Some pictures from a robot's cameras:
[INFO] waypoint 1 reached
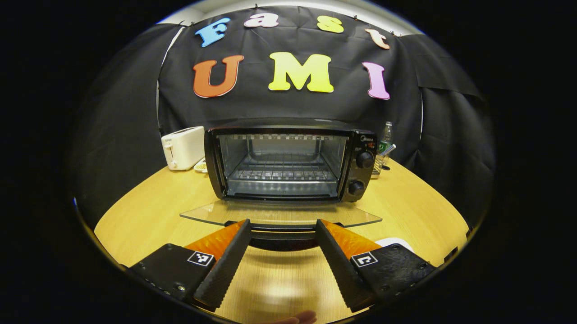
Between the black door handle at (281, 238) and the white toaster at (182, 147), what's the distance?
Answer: About 0.488 meters
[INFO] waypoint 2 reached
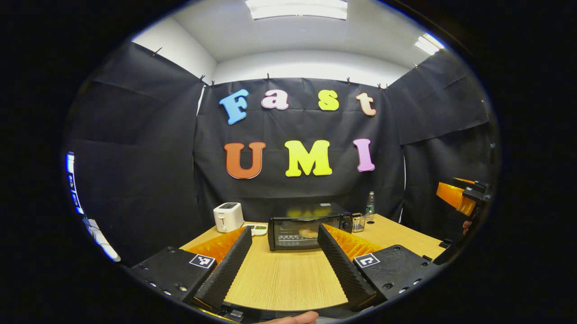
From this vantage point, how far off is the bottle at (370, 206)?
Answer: About 0.738 meters
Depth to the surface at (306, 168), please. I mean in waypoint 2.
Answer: About 1.035 meters
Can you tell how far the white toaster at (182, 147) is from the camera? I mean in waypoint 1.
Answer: About 0.414 meters
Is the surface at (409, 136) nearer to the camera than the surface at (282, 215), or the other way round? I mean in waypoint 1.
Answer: The surface at (282, 215)
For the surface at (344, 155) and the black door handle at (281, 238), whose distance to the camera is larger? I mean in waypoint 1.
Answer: The surface at (344, 155)
